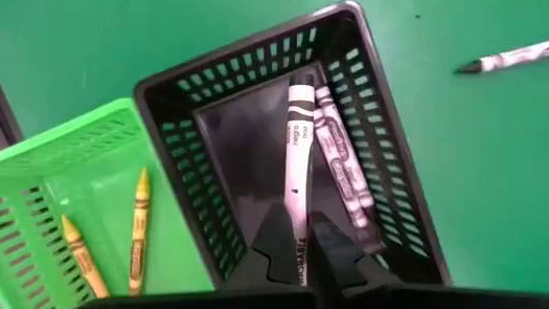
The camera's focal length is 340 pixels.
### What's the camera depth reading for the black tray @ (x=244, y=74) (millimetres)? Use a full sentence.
The range from the camera to the black tray @ (x=244, y=74) is 182 millimetres.

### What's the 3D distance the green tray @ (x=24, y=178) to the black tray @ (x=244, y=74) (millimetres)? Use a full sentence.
The vector from the green tray @ (x=24, y=178) to the black tray @ (x=244, y=74) has a length of 143 millimetres.

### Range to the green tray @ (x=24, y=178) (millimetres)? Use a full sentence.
The depth of the green tray @ (x=24, y=178) is 194 millimetres.

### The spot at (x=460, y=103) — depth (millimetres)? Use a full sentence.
The distance between the lens and the spot at (x=460, y=103) is 207 millimetres.

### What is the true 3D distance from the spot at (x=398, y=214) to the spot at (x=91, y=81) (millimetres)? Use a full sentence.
Between the spot at (x=398, y=214) and the spot at (x=91, y=81), the distance is 197 millimetres.

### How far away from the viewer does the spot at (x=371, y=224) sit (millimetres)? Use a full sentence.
Measured from the camera, the spot at (x=371, y=224) is 207 millimetres away.

